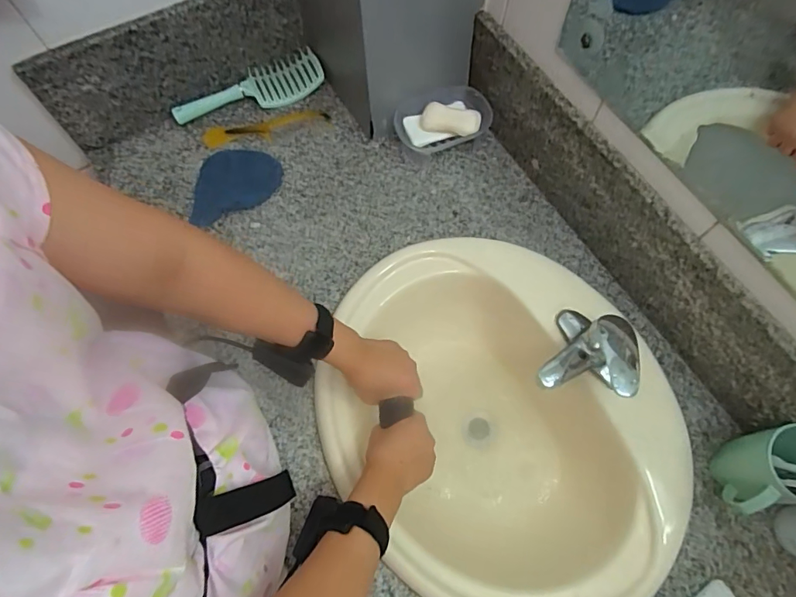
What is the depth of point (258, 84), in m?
0.764
